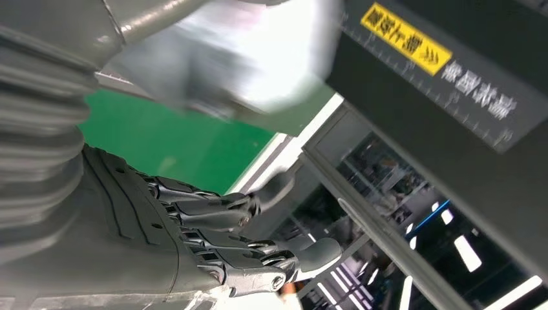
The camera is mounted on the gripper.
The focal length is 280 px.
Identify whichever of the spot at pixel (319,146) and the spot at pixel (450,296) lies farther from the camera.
spot at pixel (319,146)
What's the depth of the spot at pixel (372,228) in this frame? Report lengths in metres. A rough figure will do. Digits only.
3.0
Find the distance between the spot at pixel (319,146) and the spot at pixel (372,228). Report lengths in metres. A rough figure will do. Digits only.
1.1
